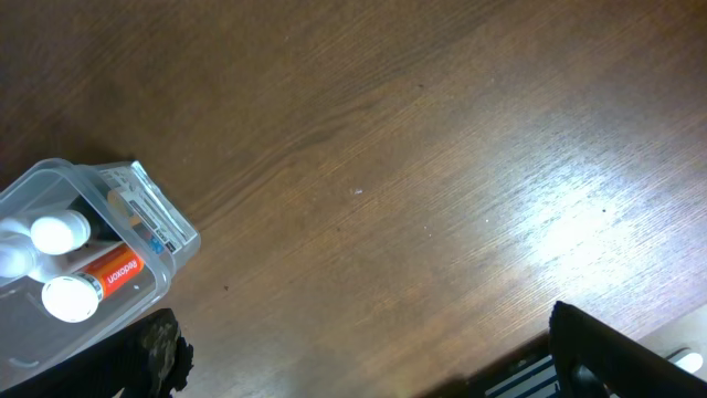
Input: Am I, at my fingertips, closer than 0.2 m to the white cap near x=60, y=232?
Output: no
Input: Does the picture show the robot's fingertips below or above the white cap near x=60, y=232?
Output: below
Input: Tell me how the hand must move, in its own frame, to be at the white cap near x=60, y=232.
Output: left 0.208 m; down 0.057 m; forward 0.146 m
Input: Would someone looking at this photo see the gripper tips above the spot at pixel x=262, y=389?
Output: yes
